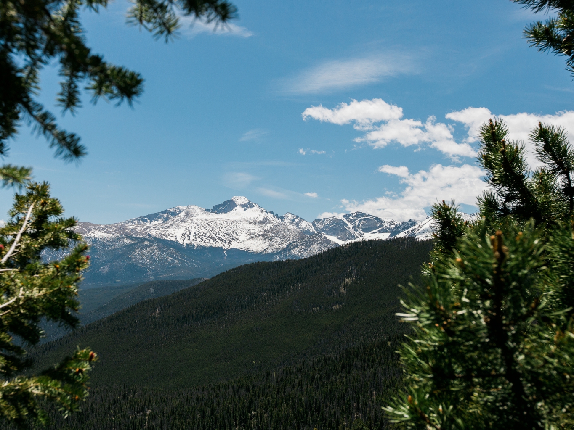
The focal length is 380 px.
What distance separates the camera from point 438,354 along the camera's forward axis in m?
2.32

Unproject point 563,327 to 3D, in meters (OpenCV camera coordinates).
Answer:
(2.07, 0.86, 3.27)

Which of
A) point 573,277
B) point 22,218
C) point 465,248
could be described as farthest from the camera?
point 22,218

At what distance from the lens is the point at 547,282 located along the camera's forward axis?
2811 millimetres

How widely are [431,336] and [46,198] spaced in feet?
14.8

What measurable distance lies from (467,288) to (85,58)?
2644 millimetres

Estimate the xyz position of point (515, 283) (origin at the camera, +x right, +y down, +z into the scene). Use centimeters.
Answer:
(111, 34, 209)

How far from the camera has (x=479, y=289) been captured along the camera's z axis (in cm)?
208

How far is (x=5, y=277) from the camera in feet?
11.6

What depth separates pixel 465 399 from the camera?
8.37 ft

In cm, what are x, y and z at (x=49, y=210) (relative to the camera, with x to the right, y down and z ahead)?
(-308, -5, 445)

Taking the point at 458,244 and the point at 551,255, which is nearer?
the point at 458,244

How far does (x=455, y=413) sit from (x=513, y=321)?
70cm

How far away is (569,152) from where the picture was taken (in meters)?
5.78

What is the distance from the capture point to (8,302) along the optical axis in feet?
10.5

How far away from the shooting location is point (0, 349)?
3.78 metres

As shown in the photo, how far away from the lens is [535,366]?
2.23 metres

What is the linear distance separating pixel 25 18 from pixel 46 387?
2.95 m

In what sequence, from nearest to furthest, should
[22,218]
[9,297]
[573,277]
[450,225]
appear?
[573,277] < [9,297] < [22,218] < [450,225]

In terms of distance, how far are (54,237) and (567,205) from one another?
6772 millimetres

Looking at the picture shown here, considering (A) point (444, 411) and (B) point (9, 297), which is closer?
(A) point (444, 411)

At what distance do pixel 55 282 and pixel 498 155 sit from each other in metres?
5.67
